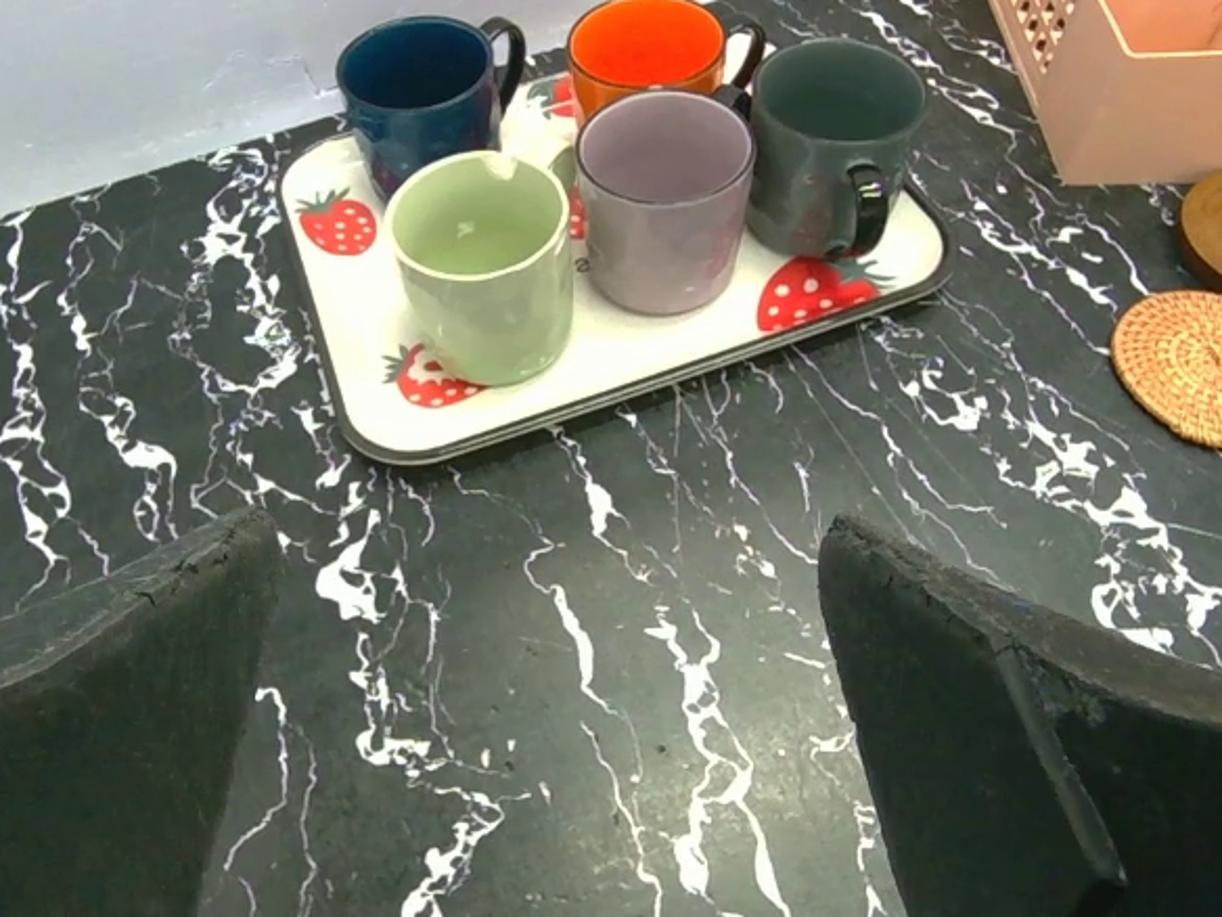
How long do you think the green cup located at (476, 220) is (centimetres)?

11.6 cm

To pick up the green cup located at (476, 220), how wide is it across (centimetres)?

7.9 cm

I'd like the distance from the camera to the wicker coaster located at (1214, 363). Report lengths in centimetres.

45.6 cm

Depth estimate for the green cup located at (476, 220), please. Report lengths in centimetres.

46.4 cm

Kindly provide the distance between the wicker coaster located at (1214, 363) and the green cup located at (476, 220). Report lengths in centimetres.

38.4 cm

